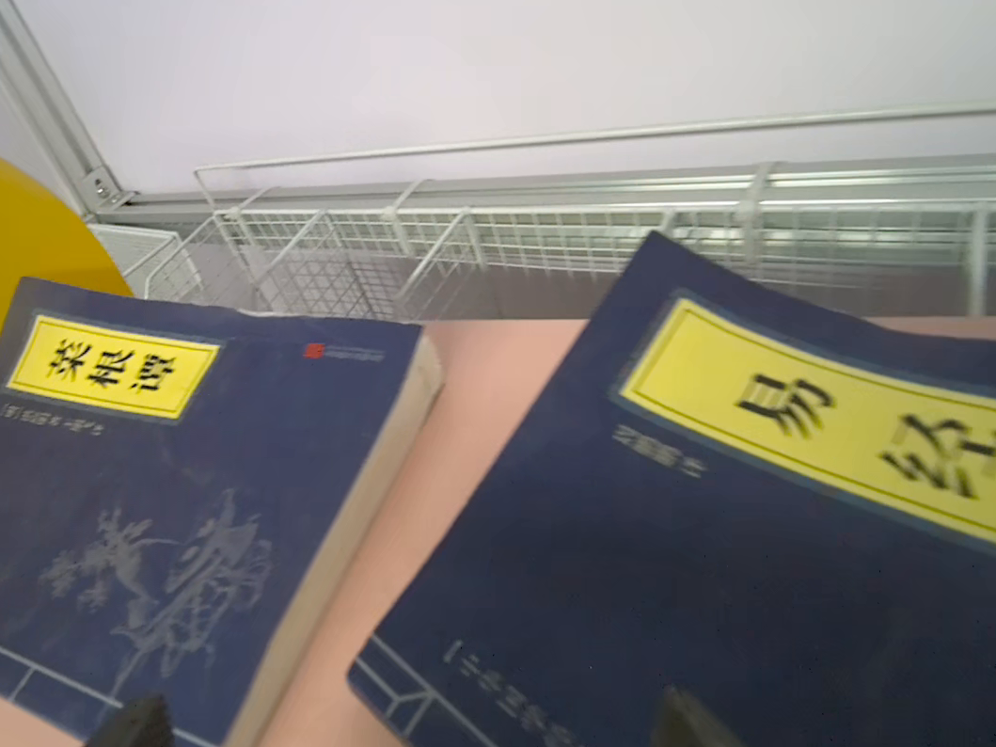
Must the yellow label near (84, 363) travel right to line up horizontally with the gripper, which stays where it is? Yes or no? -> Yes
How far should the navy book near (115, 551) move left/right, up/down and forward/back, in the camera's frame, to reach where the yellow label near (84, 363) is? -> Left by 3.9 centimetres, up by 5.2 centimetres and forward by 5.7 centimetres
